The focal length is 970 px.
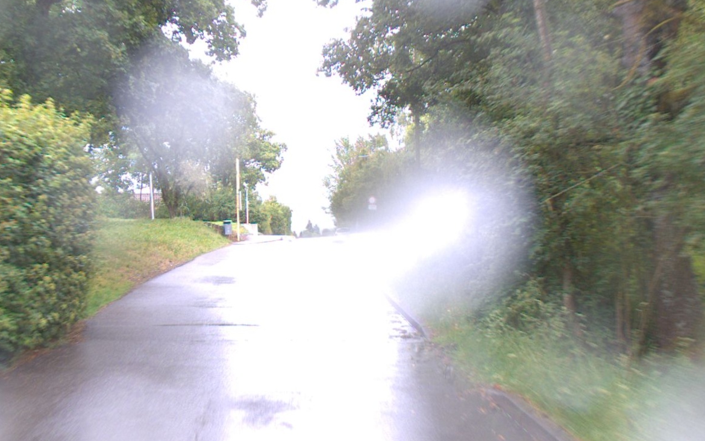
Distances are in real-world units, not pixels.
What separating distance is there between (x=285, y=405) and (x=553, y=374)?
217 cm

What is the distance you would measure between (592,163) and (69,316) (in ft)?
20.9

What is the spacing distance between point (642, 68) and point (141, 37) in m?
11.8

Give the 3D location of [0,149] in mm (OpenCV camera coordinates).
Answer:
(-3318, -635, 8954)

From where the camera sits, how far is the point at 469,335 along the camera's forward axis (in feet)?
36.3

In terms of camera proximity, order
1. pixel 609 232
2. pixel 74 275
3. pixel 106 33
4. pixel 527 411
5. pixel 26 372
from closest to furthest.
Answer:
pixel 527 411 → pixel 26 372 → pixel 609 232 → pixel 74 275 → pixel 106 33

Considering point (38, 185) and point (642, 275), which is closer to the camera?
point (38, 185)

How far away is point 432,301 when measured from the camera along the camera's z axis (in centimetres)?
1479

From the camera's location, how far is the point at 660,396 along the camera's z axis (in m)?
6.39

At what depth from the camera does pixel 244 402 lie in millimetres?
7699

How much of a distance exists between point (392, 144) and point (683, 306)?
6055cm

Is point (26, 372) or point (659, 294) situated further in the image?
point (659, 294)

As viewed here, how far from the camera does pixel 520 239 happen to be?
1072 centimetres

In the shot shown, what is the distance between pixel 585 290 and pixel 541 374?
10.9 ft

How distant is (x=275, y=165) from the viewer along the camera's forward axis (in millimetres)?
61429

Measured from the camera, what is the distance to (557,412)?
7.11 meters

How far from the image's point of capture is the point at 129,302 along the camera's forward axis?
51.2ft

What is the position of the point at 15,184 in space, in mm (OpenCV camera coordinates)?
(-3230, -333, 9132)

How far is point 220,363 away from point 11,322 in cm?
259

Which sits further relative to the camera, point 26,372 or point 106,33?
point 106,33

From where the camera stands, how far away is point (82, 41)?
16.8 m

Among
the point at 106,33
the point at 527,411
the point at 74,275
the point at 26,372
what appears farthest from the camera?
the point at 106,33

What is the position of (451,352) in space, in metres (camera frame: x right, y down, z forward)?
(1.08, 1.37, 10.78)
